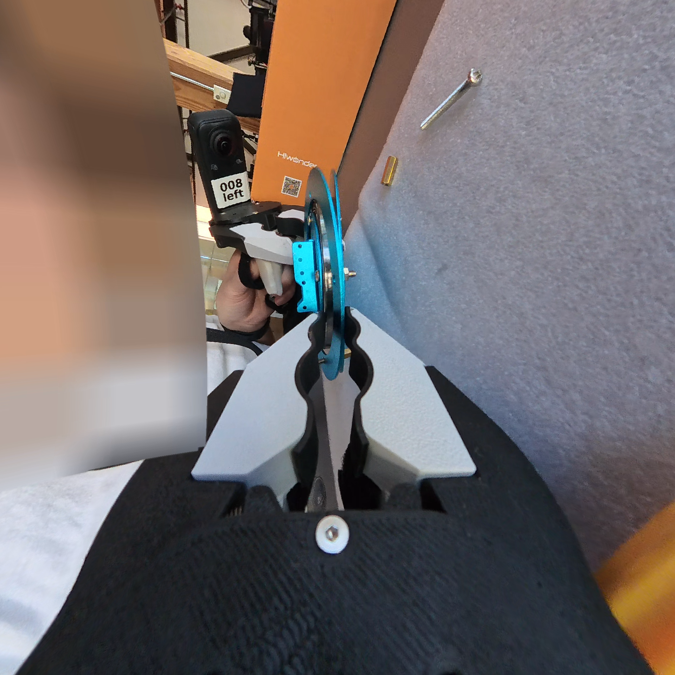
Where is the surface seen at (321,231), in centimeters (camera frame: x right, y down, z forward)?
(-0.8, -5.4, 14.6)

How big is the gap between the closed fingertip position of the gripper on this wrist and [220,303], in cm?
22.8

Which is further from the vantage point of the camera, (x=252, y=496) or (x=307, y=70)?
(x=307, y=70)

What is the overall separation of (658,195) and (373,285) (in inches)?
5.36

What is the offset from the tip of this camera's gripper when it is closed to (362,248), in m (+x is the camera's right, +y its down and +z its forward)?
(0.020, -0.054, 0.062)

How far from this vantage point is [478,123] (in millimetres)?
115

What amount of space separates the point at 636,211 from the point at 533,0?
0.094 m

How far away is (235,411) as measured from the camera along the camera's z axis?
79 mm

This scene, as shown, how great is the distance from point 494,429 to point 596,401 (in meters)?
0.023

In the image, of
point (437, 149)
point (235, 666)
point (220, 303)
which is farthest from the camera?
point (220, 303)

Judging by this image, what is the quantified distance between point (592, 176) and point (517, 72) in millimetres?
58

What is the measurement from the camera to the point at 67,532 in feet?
0.707

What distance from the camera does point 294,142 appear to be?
28.4 centimetres

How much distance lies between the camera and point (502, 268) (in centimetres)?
9.5

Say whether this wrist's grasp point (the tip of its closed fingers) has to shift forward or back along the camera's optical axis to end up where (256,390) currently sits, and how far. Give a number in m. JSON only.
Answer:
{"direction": "back", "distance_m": 0.066}

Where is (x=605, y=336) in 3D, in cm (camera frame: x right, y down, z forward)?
(6.2, 0.0, 6.6)

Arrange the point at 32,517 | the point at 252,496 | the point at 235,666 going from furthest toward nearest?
the point at 32,517
the point at 252,496
the point at 235,666

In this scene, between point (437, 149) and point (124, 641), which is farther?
point (437, 149)

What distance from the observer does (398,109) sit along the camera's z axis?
191mm

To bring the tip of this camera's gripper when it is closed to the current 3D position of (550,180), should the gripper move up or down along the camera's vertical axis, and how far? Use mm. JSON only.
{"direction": "up", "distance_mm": 33}

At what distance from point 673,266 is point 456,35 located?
0.155 m

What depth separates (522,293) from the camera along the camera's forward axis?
0.087m

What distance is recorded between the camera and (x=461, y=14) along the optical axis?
0.445 feet

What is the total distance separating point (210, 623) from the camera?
1.60 inches

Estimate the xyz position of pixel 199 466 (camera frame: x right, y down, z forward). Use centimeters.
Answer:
(-3.2, 3.0, 6.5)

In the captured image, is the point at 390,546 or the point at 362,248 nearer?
the point at 390,546

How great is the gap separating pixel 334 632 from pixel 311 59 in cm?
33.8
